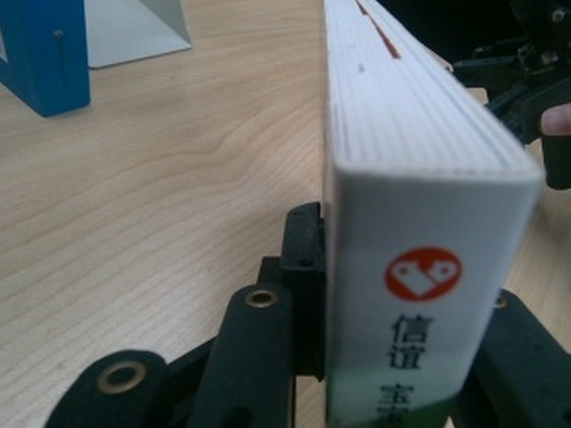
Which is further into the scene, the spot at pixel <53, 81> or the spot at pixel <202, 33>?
spot at pixel <202, 33>

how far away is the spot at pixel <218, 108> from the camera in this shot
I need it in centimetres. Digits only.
27.5

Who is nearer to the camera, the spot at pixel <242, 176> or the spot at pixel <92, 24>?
spot at pixel <242, 176>

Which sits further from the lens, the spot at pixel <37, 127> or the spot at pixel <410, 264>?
spot at pixel <37, 127>

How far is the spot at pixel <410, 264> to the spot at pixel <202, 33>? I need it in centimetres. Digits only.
33.0

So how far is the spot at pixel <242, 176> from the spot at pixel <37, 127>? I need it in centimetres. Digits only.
11.1

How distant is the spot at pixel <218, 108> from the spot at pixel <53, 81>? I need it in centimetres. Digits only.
9.7

